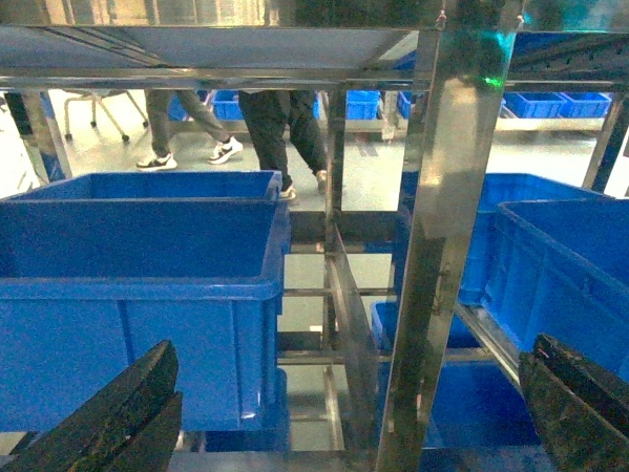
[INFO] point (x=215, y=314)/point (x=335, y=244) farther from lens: Point (x=335, y=244)
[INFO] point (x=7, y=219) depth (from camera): 69.1 centimeters
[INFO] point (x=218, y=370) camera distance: 40.0 centimeters
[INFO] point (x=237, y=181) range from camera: 101.3 centimeters
